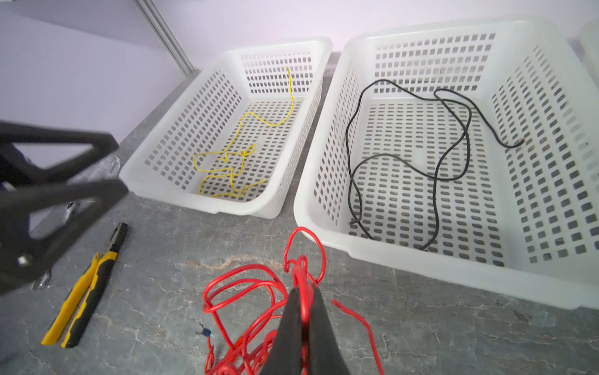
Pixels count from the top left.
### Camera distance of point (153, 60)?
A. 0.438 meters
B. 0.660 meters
B

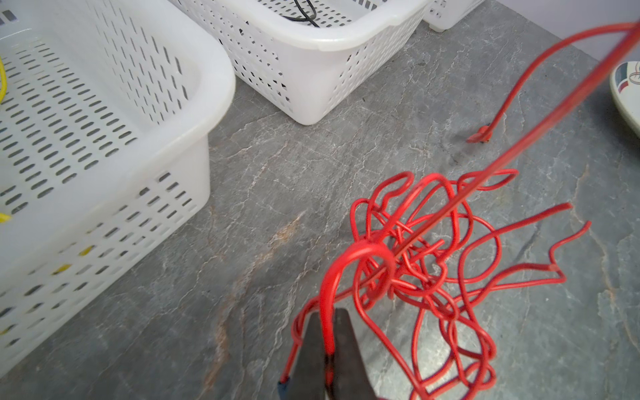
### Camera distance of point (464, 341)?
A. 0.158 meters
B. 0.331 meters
A

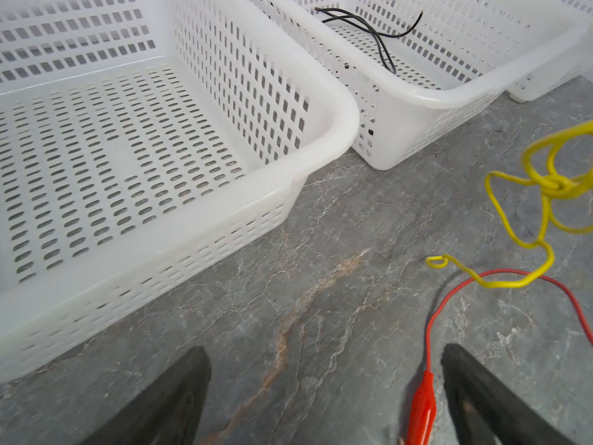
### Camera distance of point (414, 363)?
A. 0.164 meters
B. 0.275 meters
A

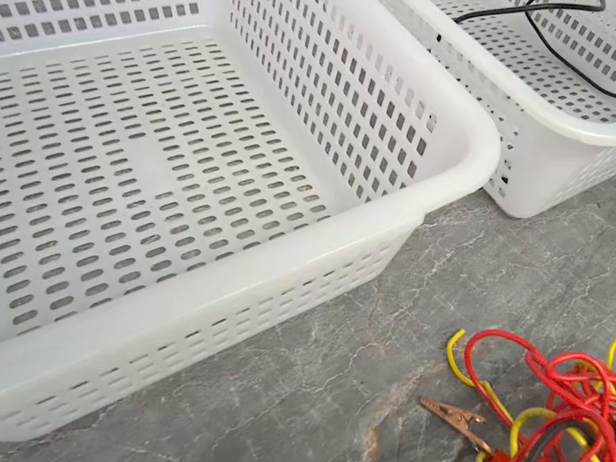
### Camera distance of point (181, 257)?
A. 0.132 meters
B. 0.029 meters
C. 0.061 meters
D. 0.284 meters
D

